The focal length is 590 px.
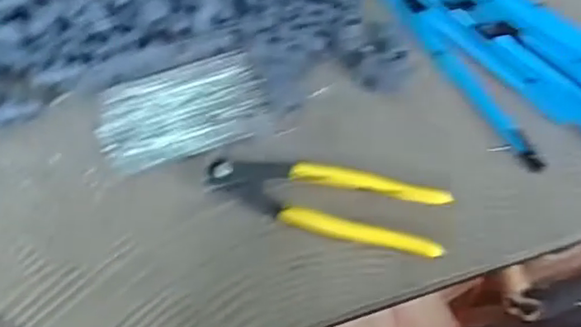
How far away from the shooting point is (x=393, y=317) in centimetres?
94.1

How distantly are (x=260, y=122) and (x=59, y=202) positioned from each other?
154 millimetres

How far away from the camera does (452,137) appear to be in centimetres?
43.1

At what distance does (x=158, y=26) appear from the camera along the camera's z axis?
0.473 meters

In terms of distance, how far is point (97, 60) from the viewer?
18.26 inches

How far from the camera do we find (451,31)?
1.557ft

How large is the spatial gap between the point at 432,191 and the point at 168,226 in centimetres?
18.2

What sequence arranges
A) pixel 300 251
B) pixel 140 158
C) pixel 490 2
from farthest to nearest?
pixel 490 2 → pixel 140 158 → pixel 300 251

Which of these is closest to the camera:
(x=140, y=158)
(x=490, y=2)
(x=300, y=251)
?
(x=300, y=251)

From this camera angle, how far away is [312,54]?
462mm

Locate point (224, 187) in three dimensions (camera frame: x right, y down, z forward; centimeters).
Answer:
(-4.6, 1.6, 41.3)

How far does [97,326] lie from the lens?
1.225 feet

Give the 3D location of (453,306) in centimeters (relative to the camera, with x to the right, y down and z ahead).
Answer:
(26.4, 23.2, 96.0)

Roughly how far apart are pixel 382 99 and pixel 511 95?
0.096 meters

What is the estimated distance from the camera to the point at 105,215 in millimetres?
414

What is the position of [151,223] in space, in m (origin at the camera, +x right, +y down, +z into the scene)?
(-0.096, 0.041, 0.408)

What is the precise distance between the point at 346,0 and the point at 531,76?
6.34 inches

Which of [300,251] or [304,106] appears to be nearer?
[300,251]

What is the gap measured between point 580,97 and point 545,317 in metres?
0.682

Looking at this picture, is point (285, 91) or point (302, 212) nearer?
point (302, 212)

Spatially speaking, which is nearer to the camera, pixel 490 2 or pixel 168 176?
pixel 168 176

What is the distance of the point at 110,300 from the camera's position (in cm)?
38.3

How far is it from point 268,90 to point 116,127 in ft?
0.384
